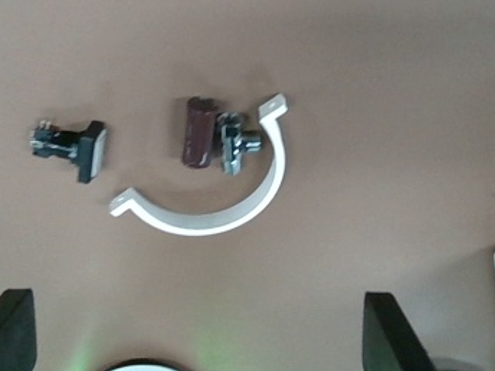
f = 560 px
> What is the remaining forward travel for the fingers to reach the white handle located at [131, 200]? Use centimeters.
About 37.7 cm.
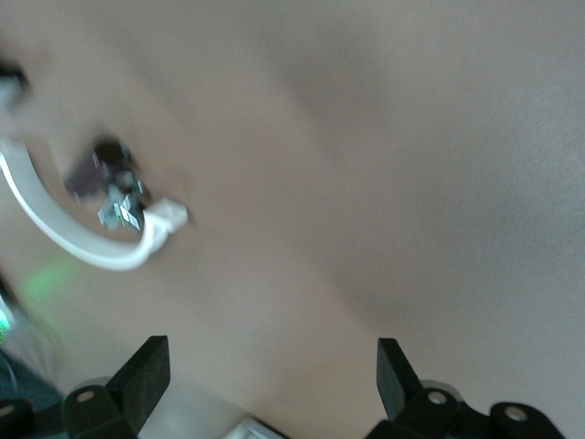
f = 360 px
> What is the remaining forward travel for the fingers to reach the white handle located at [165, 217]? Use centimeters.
About 13.7 cm.
